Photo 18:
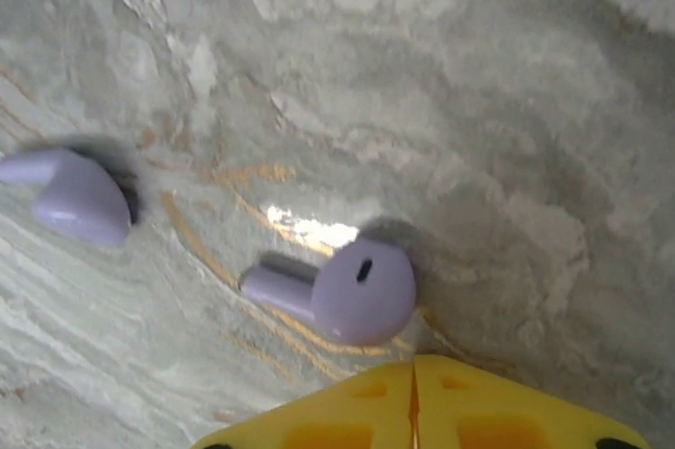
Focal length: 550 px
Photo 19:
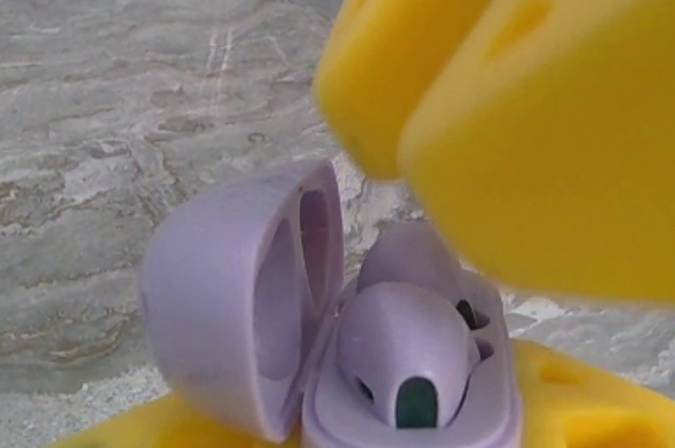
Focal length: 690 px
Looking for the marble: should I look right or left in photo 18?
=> right
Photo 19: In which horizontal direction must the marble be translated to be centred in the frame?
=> right
